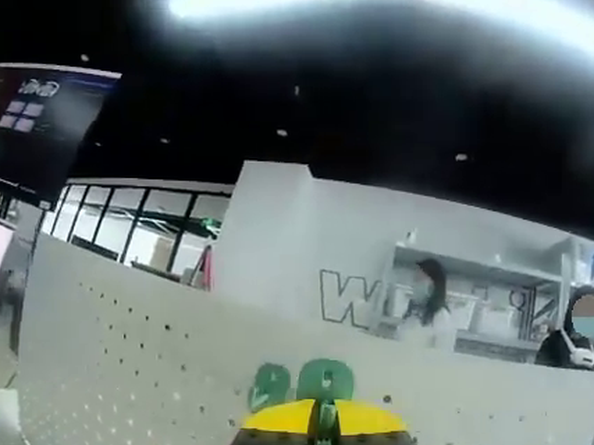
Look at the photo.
Question: Note to self: check how much farther point (500, 252) is from the camera than point (228, 426).
A: 180.8 inches
B: 843.5 inches
C: 390.6 inches
D: 83.7 inches
Answer: D: 83.7 inches

Question: Let me know the depth of point (88, 255).
A: 10.9 inches
B: 23.8 inches
Answer: A: 10.9 inches

Question: Where along the depth axis is point (501, 221), counting from the camera?
A: 187.5 inches
B: 47.9 inches
C: 94.8 inches
Answer: C: 94.8 inches

Question: What's the distance to point (359, 157) from the camera position?
A: 64.0 inches
B: 173.1 inches
C: 105.3 inches
Answer: C: 105.3 inches

Question: Tell me the distance between the camera and point (205, 335).
A: 8.0 inches
B: 14.7 inches
Answer: A: 8.0 inches

Question: how far away is point (500, 252) from point (359, 157)
A: 63.9 inches
B: 100.2 inches
C: 157.0 inches
Answer: A: 63.9 inches

Question: Report the depth value at point (519, 403).
A: 1.3 inches
B: 5.0 inches
C: 2.5 inches
Answer: B: 5.0 inches

